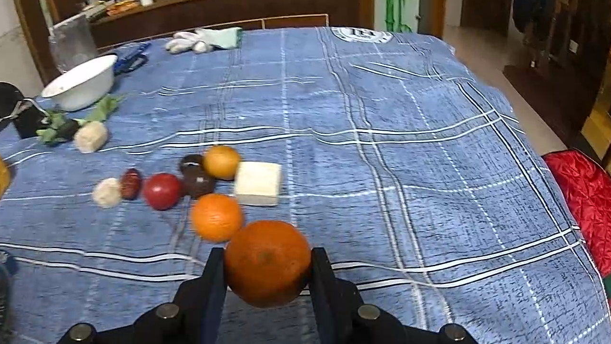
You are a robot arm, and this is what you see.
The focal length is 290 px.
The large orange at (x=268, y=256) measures 1.2 inches across.
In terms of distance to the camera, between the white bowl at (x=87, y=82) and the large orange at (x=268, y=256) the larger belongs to the white bowl.
